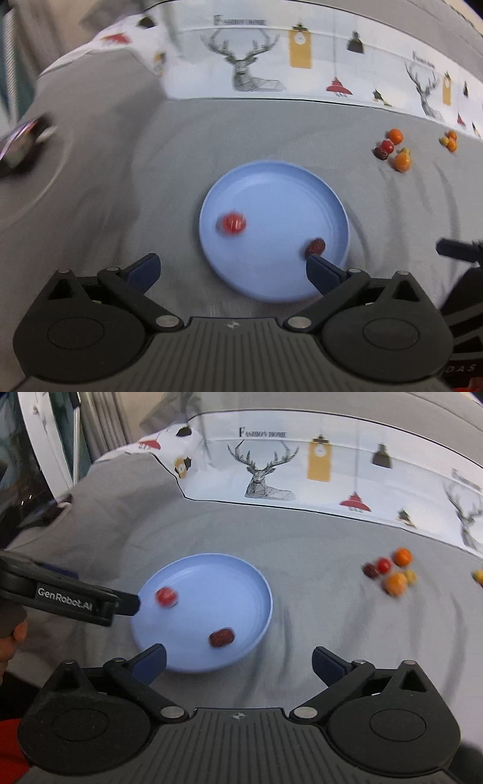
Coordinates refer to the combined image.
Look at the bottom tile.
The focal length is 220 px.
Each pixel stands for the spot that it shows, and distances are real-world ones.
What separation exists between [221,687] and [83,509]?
1.153 feet

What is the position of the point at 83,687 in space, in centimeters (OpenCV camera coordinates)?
(-5.6, 3.2, 6.0)

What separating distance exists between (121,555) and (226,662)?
0.293 metres

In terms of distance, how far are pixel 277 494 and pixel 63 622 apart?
0.525 meters

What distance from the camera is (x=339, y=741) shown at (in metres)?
0.044

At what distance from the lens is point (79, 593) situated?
115 mm

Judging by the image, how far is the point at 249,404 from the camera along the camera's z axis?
43.3cm

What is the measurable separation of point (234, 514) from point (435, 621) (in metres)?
0.446

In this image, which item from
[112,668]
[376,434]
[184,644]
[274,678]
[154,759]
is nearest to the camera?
[154,759]

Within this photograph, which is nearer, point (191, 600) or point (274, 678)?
point (274, 678)

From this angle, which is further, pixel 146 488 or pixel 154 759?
pixel 146 488

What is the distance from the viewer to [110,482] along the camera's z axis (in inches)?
13.51

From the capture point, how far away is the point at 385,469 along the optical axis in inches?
16.51

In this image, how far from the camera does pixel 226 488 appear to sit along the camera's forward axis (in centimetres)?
54.1

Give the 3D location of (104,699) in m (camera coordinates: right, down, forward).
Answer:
(-0.044, 0.033, 0.057)

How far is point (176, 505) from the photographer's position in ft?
1.594

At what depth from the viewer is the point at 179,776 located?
0.113 ft

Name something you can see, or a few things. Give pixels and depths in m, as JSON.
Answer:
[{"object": "red tomato", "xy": [166, 596], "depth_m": 0.312}, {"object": "dark red date", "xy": [221, 637], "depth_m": 0.275}, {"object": "blue plate", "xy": [223, 582], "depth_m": 0.342}, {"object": "white patterned quilt", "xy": [302, 468], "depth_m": 0.496}]
